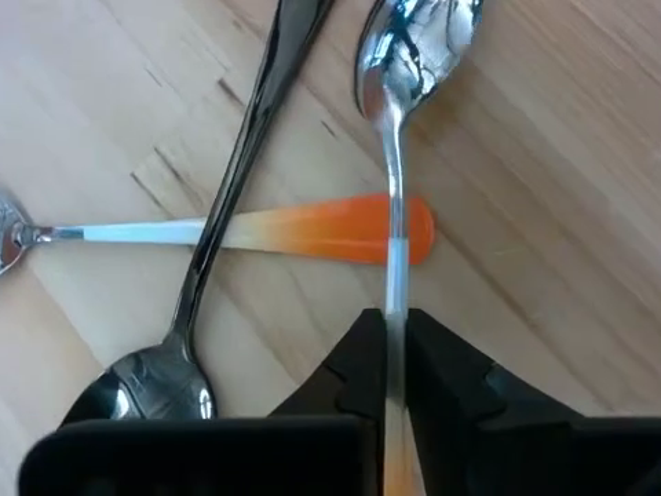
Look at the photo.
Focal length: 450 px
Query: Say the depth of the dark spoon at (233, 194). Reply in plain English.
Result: Roughly 11.4cm from the viewpoint.
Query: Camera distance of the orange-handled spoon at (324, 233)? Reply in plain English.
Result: Somewhere near 10.8cm.
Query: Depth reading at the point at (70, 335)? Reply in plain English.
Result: About 12.9cm from the camera.
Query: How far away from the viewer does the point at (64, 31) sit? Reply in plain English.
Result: About 12.7cm from the camera.
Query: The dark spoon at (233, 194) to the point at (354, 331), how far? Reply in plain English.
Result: Roughly 4.8cm in a straight line.
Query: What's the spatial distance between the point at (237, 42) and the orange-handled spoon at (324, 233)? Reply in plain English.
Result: Straight line: 5.4cm.
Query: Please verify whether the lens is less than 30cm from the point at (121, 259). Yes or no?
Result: yes
